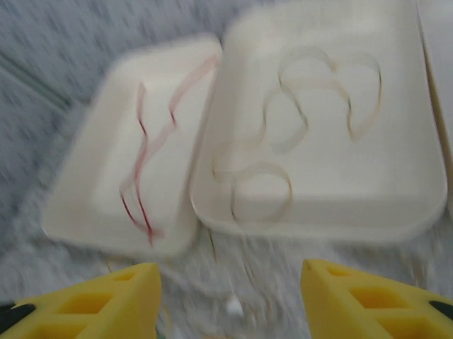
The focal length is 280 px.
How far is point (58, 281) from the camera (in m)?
0.458
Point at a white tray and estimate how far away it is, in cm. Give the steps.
Position in the image: (347, 167)
Opposite edges: (208, 121), (433, 121)
Span in pixels = 433 - 208 = 225 px
Physical span: about 25.3 cm
Depth = focal length * physical span / span in pixels = 280 * 25.3 / 225 = 31.5 cm
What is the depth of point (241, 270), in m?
0.345
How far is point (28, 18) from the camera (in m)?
0.530
